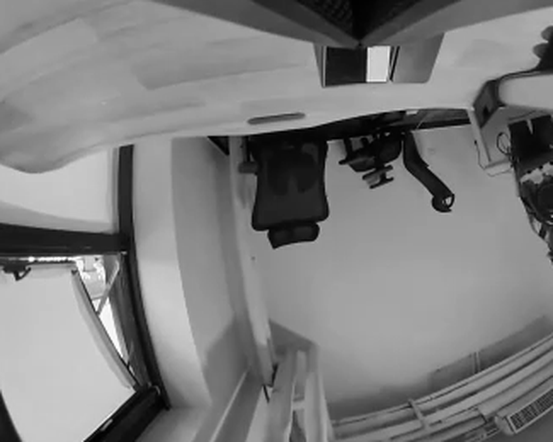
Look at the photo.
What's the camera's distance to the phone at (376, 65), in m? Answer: 0.20
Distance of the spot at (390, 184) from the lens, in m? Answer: 2.23
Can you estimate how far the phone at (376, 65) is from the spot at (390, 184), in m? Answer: 2.26
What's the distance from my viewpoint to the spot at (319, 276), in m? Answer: 2.31
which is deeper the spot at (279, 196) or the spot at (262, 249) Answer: spot at (262, 249)
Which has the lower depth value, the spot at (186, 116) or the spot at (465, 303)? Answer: spot at (186, 116)
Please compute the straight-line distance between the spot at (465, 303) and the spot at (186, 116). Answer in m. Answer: 2.78
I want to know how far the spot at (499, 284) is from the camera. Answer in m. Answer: 2.03
